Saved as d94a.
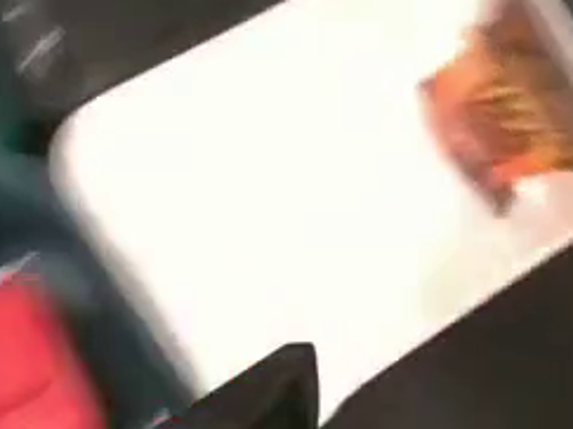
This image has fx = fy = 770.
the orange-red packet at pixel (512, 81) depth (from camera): 10.9 in
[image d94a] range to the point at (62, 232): 12.1 in
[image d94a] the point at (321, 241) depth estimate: 11.9 in
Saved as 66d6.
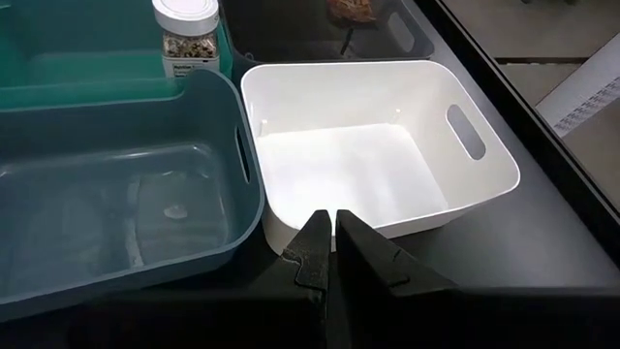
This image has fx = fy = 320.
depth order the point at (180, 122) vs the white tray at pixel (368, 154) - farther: The white tray at pixel (368, 154)
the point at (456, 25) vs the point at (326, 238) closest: The point at (326, 238)
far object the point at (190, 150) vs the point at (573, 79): The point at (573, 79)
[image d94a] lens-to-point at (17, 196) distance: 11.4 in
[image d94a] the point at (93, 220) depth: 11.1 in
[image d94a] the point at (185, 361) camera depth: 10.9 in
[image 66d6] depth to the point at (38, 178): 9.4 in
